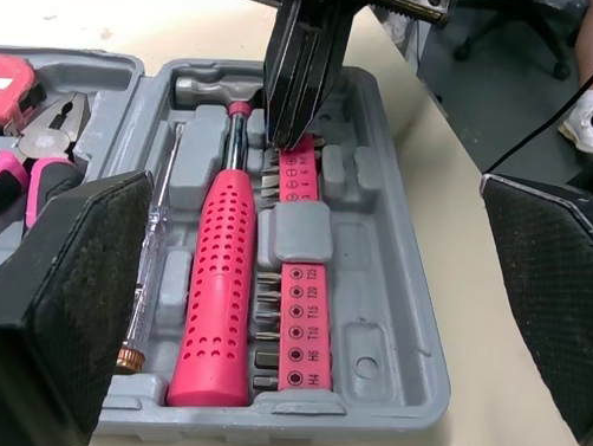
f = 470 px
Question: If you measured straight from pixel (384, 374) to pixel (232, 89) with a ruler, what would you get, in metres?
Answer: ~0.153 meters

Question: Tell me the distance between the camera and pixel (391, 263). Give it in metres.
Answer: ~0.177 meters

Question: From where the camera sits, does pixel (152, 404) lie nearer than pixel (384, 374)?
Answer: yes

Question: If I'm looking through this camera, how far away is pixel (419, 409), in metres?
Answer: ~0.133 meters

Question: Work out how far pixel (259, 129) is from the camera's viewpoint. Give it in metres.
Answer: ~0.216 meters

